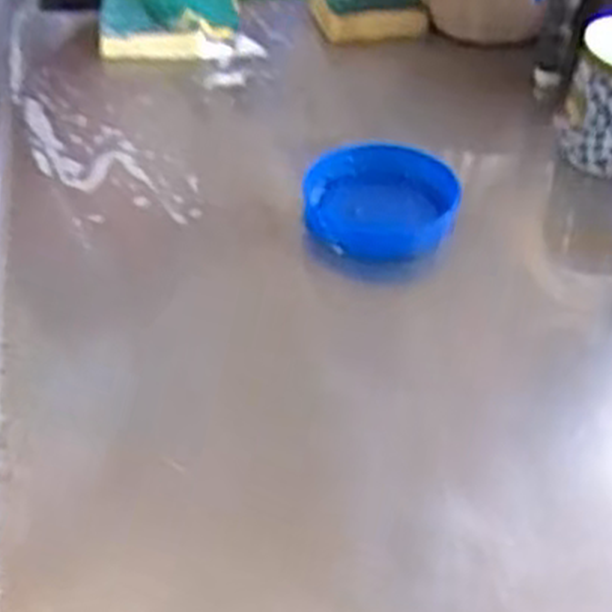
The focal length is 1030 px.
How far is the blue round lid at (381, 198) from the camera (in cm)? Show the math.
Edge pixels: (301, 201), (460, 201)
Actual size: about 12.9 cm
Size in the image = 460 - 301 = 159 px
Distance = focal length * actual size / size in the image = 1030 * 12.9 / 159 = 83.6 cm
